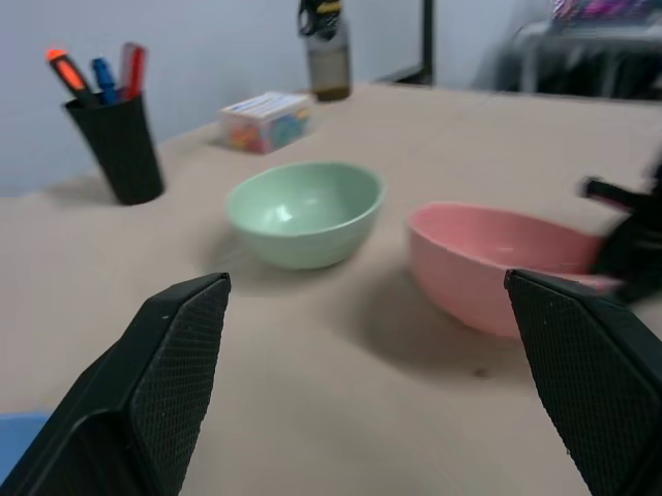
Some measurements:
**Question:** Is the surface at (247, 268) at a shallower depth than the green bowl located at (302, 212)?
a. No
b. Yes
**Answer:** b

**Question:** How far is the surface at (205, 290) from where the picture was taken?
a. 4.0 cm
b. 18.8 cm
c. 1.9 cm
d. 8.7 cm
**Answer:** d

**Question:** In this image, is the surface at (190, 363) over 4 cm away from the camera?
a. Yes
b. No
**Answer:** a

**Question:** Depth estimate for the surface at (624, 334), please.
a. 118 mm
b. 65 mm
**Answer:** b

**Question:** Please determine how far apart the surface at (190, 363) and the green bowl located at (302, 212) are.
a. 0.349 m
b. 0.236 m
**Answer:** a

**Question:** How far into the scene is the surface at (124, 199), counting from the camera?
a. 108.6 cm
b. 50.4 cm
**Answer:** b

